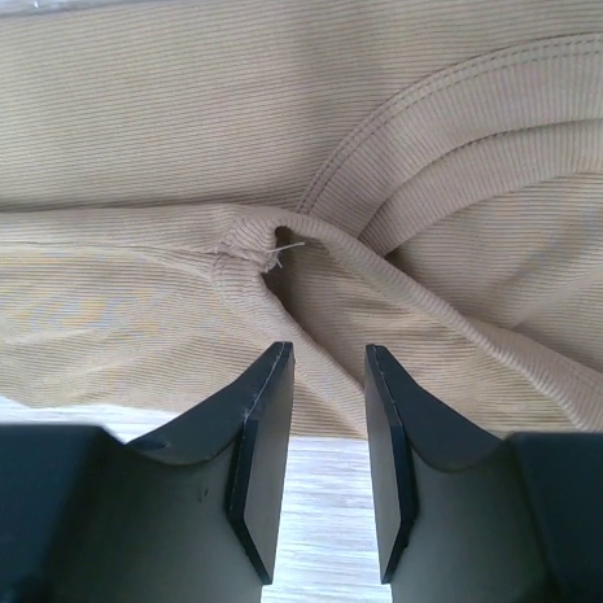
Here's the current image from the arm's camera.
Q1. With respect to the gripper, is the tan cloth @ [498, 169] located on the left or on the right?
A1. right

Q2. Approach-axis distance from fingertips to the tan cloth @ [498, 169], please. In cm, please.
A2. 5.7

